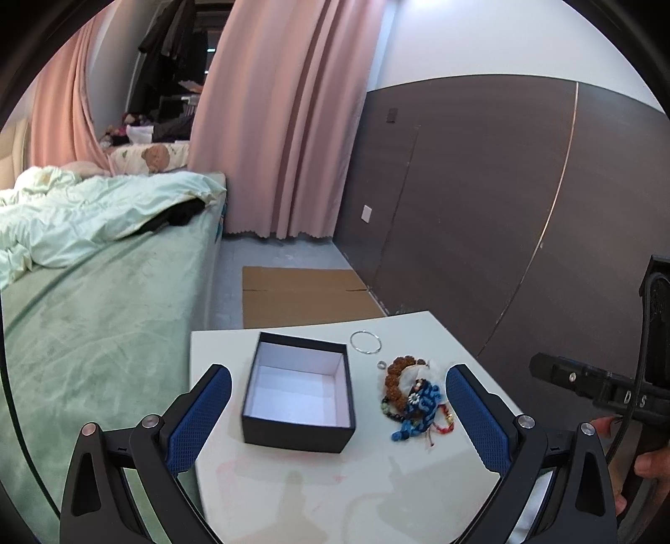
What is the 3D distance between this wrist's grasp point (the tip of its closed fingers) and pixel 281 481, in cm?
16.7

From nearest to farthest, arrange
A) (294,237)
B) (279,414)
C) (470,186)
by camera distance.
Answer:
(279,414) → (470,186) → (294,237)

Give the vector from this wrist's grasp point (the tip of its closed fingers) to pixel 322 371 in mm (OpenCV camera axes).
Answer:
(-19, 67, 185)

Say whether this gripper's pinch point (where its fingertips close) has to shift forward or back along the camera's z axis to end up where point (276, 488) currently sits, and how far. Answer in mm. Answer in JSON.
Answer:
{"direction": "forward", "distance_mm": 54}

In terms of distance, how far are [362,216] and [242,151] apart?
849 mm

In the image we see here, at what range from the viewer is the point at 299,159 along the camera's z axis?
1.46 m

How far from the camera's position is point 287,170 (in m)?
1.44

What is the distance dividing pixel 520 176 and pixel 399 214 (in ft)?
2.12

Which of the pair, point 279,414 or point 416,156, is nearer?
point 279,414

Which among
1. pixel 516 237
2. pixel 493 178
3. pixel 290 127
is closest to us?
pixel 516 237

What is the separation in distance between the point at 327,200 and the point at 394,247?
2.250 ft

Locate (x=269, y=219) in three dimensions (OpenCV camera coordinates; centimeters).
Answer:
(-44.0, -46.0, 159.0)

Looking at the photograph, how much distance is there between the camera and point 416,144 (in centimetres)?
100.7

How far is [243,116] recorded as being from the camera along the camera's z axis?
1.19 meters

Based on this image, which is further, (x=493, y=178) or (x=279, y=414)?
(x=493, y=178)

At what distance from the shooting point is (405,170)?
1.11m

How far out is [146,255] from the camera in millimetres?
468

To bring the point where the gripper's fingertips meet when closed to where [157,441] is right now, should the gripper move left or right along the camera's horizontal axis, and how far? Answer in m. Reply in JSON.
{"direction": "left", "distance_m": 0.054}

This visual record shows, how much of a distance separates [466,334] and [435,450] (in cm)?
64.3

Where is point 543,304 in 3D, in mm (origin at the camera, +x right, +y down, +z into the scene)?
(558, 38, 535)

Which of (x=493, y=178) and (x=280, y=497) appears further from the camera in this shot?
(x=493, y=178)

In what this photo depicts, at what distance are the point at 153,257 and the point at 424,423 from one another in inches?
23.52

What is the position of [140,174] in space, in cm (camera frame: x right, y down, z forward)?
(-127.1, -75.5, 118.0)

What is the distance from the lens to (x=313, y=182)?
1571 mm

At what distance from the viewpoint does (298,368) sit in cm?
31.2

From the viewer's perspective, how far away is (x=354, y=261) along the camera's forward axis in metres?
1.60

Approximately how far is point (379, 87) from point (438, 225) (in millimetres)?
1161
